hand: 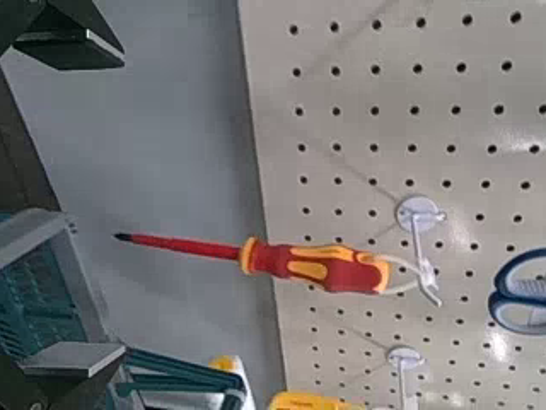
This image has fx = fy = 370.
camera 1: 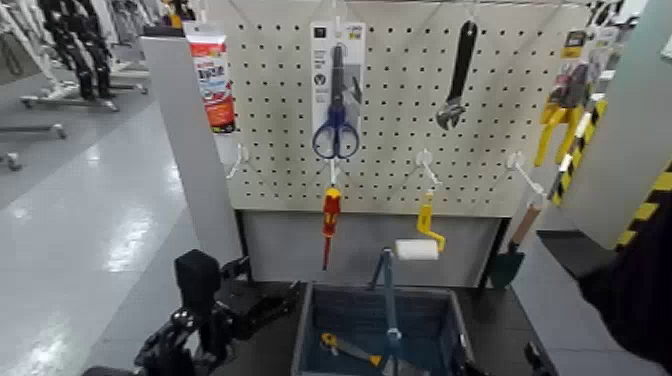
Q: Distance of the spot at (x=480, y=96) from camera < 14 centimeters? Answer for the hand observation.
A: no
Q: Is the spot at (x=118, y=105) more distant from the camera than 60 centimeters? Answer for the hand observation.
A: no
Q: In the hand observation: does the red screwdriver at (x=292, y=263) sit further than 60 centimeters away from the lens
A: no
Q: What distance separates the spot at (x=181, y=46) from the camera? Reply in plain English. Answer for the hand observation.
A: I'd say 32.1 centimeters.
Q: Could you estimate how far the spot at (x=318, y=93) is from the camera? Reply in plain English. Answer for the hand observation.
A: I'd say 27.7 centimeters.
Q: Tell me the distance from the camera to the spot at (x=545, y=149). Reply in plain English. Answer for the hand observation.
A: The spot at (x=545, y=149) sits about 25.0 centimeters away.
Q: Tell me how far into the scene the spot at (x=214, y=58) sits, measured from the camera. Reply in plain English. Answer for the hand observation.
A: Depth: 31.8 centimeters.
